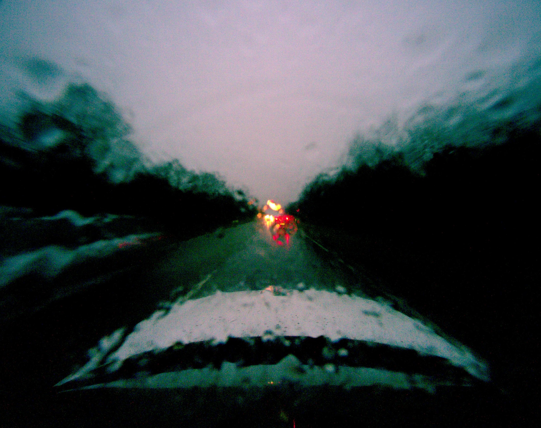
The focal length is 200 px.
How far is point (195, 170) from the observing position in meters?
25.5

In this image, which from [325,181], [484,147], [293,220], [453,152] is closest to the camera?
[484,147]

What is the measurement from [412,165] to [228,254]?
1504 centimetres

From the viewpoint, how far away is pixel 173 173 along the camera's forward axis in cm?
2663

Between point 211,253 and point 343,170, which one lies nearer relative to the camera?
point 211,253

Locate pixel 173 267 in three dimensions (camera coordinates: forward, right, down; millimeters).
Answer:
(5477, -2714, 1461)

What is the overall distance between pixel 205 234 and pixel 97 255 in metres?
13.6

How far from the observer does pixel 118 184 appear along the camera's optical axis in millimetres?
13669

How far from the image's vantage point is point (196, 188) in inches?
1023

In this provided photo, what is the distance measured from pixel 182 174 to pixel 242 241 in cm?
1743

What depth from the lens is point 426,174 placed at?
13177mm

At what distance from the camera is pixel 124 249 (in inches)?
146

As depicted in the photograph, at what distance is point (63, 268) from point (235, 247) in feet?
23.0

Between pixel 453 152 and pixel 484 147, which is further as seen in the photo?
pixel 453 152

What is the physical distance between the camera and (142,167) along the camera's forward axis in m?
17.0

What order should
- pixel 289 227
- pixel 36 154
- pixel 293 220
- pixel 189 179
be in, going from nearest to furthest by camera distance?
1. pixel 36 154
2. pixel 289 227
3. pixel 189 179
4. pixel 293 220

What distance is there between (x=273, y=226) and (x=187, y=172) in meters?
12.8

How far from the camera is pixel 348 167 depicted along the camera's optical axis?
18856mm

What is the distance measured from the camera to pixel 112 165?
1388 centimetres

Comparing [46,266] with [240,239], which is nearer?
[46,266]

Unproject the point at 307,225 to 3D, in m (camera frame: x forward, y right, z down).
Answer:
(24.91, 4.15, 1.58)

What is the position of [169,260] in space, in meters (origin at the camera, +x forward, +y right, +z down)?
(5.41, -2.79, 1.27)

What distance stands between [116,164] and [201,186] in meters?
12.5
